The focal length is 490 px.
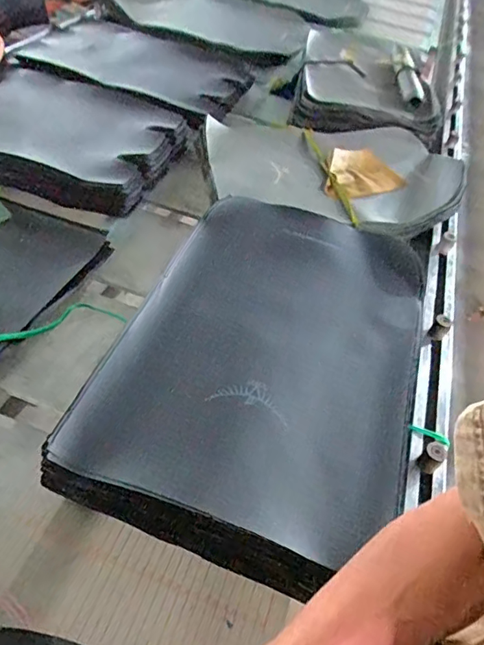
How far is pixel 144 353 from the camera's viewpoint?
0.530 m

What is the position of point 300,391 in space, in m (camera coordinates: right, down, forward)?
(0.064, 0.075, 0.533)

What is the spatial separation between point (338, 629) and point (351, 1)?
2.592 metres

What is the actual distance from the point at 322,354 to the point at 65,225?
476 mm

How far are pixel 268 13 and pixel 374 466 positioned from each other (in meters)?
1.656

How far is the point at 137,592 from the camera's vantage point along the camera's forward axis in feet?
1.514

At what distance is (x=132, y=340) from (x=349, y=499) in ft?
0.911

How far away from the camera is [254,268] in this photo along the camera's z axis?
65.7cm

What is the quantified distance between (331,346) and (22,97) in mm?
804

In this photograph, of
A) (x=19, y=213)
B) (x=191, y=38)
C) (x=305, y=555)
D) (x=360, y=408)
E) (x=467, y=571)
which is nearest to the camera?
(x=467, y=571)

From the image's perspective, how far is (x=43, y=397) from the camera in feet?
1.916

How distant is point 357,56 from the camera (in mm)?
1384

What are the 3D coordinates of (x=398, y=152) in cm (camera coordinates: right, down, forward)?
(33.9, -36.9, 105.7)

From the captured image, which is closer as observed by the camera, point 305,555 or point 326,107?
point 305,555

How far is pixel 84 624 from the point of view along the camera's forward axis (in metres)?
0.437

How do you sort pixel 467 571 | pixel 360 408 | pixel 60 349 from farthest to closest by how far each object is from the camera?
pixel 60 349 → pixel 360 408 → pixel 467 571

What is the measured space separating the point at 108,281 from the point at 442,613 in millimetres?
590

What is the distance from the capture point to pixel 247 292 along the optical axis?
2.049ft

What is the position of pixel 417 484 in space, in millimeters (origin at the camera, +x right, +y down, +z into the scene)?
(201, 186, 560)

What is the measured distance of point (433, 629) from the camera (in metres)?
0.320

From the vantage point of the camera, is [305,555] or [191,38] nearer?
[305,555]

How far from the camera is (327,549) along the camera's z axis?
1.384 feet

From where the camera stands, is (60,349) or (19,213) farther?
(19,213)
